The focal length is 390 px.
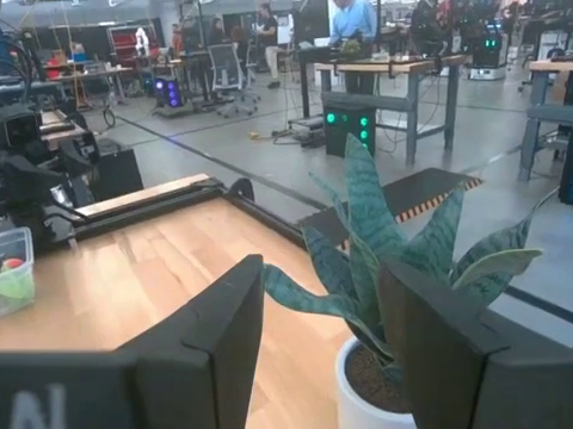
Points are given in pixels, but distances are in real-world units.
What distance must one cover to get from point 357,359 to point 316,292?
20.3 centimetres

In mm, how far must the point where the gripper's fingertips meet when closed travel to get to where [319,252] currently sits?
183

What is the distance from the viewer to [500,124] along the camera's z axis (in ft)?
13.29

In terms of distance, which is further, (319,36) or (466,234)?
(319,36)

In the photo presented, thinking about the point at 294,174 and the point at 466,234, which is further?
the point at 294,174

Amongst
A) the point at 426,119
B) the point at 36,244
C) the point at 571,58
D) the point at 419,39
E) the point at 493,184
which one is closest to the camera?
the point at 36,244

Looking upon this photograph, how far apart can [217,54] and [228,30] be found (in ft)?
1.19

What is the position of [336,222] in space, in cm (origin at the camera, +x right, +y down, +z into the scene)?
(32.7, 5.0, 257.2)

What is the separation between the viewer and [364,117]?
3.59 m

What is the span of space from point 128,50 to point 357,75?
3.38 metres

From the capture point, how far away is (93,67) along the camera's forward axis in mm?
5190

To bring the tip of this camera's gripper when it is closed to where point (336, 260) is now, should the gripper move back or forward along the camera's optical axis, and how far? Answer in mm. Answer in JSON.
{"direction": "forward", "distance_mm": 185}

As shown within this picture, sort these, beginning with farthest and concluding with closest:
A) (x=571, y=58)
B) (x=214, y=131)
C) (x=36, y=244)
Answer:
(x=214, y=131), (x=571, y=58), (x=36, y=244)

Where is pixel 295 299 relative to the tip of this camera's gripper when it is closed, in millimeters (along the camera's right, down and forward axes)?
(-6, 29, 106)

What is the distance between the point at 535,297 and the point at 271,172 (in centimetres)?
245.1

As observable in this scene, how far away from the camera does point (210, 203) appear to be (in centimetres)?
86.6

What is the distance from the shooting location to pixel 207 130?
5.19m

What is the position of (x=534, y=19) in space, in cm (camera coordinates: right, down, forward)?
(279.3, -220.0, 431.2)

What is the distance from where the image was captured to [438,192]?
2.87 metres

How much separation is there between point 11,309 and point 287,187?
2767 mm

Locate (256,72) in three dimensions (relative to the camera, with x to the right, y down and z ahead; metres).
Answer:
(-0.429, -2.011, 5.458)

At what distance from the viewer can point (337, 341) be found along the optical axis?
1.462ft

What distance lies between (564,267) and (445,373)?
221.5 cm

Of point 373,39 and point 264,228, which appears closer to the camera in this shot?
point 264,228

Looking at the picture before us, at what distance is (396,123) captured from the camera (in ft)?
12.63

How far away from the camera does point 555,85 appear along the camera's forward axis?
9.157ft

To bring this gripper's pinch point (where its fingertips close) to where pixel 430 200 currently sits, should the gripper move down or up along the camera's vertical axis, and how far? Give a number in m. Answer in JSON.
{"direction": "up", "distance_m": 0.116}
